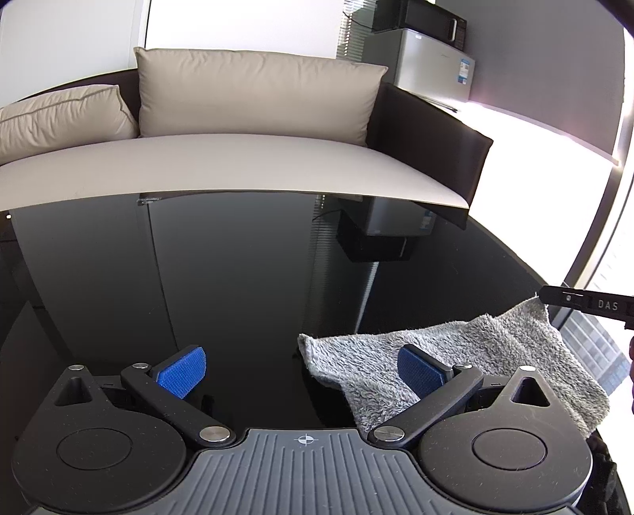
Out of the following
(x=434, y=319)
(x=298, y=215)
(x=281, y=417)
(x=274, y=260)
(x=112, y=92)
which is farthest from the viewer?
(x=112, y=92)

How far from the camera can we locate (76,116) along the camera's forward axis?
2.216ft

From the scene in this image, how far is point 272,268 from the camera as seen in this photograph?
268 mm

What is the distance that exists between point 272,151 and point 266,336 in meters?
0.654

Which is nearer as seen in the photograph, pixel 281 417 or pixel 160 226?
pixel 281 417

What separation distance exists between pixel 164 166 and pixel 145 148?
0.783ft

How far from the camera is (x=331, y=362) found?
181mm

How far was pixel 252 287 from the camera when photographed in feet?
0.801

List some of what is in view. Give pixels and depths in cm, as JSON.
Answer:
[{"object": "glossy counter", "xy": [238, 277], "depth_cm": 25.1}, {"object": "grey towel", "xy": [456, 357], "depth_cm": 19.7}]

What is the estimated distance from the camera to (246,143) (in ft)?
2.588

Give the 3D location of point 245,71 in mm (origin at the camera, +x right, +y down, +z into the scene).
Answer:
(-203, -727, 844)

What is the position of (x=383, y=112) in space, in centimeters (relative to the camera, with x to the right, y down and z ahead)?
(34.2, -71.3, 110.0)

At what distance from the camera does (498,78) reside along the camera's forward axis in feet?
3.160

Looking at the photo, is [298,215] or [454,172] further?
[454,172]

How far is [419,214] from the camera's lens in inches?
16.79

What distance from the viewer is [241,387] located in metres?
0.168

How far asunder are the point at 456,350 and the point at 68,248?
39.5 centimetres

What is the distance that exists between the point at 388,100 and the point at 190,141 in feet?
2.745
